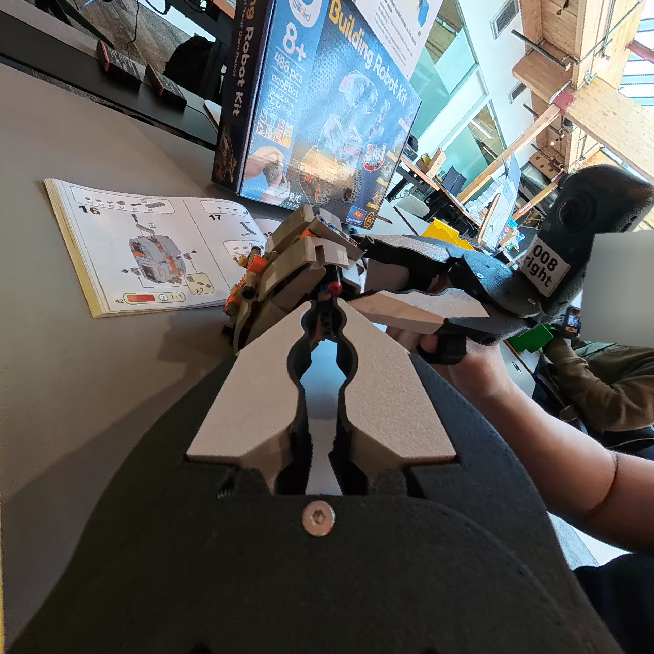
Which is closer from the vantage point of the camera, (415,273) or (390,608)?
(390,608)

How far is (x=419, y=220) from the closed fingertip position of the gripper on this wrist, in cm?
121.0

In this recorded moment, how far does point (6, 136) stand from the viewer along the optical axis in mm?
204

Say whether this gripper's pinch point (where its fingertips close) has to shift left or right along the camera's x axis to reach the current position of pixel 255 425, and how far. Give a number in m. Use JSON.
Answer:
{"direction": "left", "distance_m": 0.018}

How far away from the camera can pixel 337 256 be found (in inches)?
5.94

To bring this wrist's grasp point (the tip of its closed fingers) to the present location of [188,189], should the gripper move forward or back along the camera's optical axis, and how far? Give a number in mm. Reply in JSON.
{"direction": "forward", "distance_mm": 151}

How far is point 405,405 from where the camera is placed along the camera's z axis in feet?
0.251

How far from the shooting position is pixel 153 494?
58 mm

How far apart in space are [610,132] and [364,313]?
23.875 ft

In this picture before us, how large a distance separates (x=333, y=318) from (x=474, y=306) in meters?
0.112

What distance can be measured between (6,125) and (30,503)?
275mm

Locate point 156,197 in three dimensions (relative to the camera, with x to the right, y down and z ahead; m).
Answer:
(-0.159, -0.121, 0.255)

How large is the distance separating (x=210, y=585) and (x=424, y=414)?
0.057 metres

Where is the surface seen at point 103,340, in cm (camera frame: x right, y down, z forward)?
(-13.4, 0.8, 16.5)

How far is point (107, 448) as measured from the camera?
0.453 feet

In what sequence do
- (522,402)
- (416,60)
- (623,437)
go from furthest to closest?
(623,437) > (416,60) > (522,402)

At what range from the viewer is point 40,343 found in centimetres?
14.6

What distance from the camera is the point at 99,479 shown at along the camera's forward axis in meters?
0.130

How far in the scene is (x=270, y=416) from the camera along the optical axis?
2.91 inches

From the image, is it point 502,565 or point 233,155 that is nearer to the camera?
point 502,565

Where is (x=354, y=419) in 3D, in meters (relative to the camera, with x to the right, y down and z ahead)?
(0.007, 0.025, 0.073)

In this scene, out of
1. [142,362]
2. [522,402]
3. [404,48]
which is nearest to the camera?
[142,362]

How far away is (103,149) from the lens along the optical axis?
25.8cm

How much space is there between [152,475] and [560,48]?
25.522 ft

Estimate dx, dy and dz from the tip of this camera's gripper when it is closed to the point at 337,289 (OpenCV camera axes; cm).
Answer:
(0.6, -0.5, -1.1)

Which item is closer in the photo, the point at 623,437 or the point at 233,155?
the point at 233,155

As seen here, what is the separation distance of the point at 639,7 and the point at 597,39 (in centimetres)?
42.8
